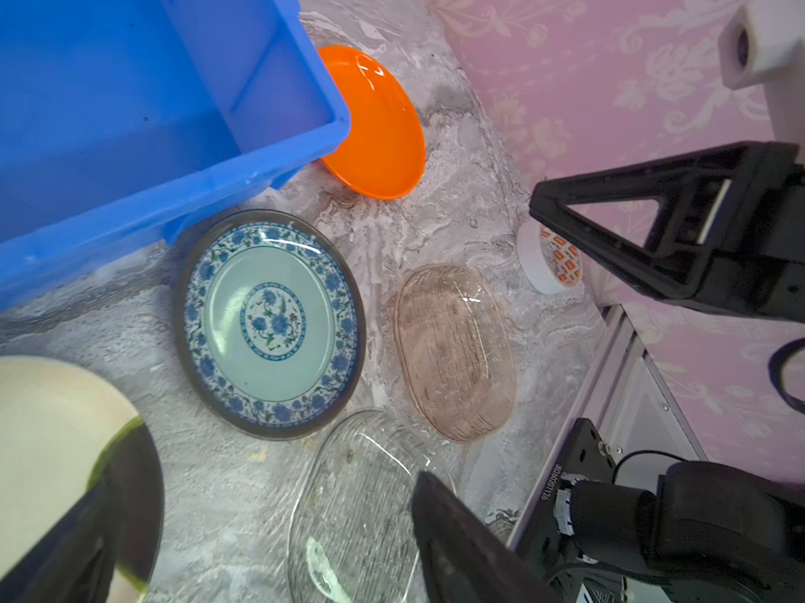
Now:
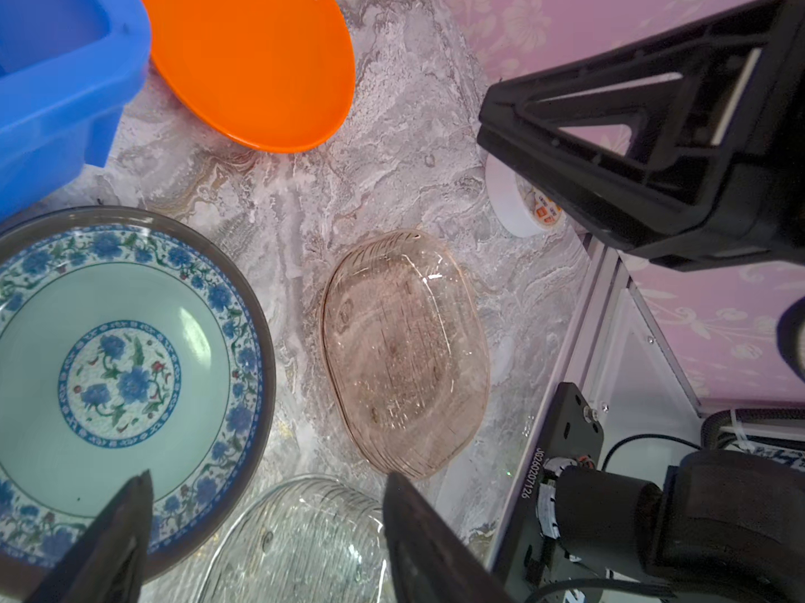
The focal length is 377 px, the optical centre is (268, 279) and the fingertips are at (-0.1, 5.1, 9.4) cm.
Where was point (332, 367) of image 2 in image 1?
[399, 350]
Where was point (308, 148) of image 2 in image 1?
[391, 199]
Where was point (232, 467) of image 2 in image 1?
[335, 391]
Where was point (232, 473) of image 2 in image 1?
[335, 394]
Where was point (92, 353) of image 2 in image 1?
[259, 298]
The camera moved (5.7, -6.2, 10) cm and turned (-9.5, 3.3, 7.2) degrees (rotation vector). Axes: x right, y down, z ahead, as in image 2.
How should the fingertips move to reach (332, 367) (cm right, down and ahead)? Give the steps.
In image 1: (399, 350)
Lens distortion: small
With the camera's turn undone = (399, 350) rotated by (9.5, -3.3, -7.2) degrees = (377, 271)
Shift in y = 271 - 367 = -96 px
Pixels from centre = 271 - 279 = -8 px
Depth = (focal length * move down - pixels from centre * move ahead) / shift = (377 * (-6.2) - (-8) * 10) / (-96) = (-2337.4 - (-80)) / (-96) = -2257.4 / (-96) = 23.5 cm
Right of the camera ≈ 4.0 cm
Down from the camera ≈ 5.1 cm
Offset = (right, down, depth) - fingertips = (4.0, 5.1, 23.5) - (-0.1, 5.1, 9.4) = (4.1, 0.0, 14.1) cm
Between the fingers? no
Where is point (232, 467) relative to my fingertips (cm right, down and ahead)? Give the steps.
In image 1: (335, 391)
Lens distortion: small
With the camera's turn undone = (335, 391) rotated by (9.5, -3.3, -7.2) degrees = (320, 318)
Shift in y = 318 - 467 = -149 px
Pixels from centre = 318 - 279 = 39 px
Depth = (focal length * move down - pixels from centre * move ahead) / shift = (377 * (-6.2) - 39 * 10) / (-149) = (-2337.4 - 390) / (-149) = -2727.4 / (-149) = 18.3 cm
Right of the camera ≈ -1.7 cm
Down from the camera ≈ 8.6 cm
Offset = (right, down, depth) - fingertips = (-1.7, 8.6, 18.3) - (-0.1, 5.1, 9.4) = (-1.6, 3.5, 8.9) cm
Between the fingers? no
